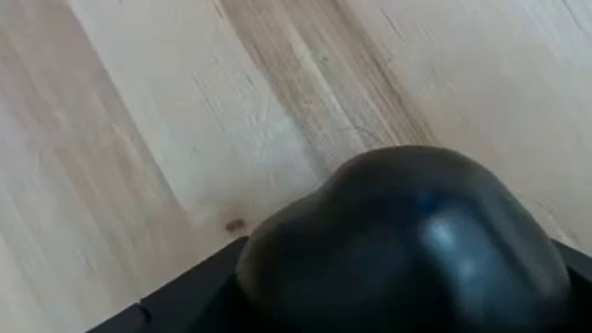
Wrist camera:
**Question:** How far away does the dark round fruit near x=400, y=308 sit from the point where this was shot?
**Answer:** roughly 7.0cm

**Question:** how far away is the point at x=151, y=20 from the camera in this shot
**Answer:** roughly 12.3cm

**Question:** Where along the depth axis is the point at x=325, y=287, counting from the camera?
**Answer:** roughly 7.3cm

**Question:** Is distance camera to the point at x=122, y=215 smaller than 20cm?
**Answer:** yes

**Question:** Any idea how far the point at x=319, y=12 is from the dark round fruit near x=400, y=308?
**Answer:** roughly 7.0cm

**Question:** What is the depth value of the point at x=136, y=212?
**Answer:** roughly 12.4cm

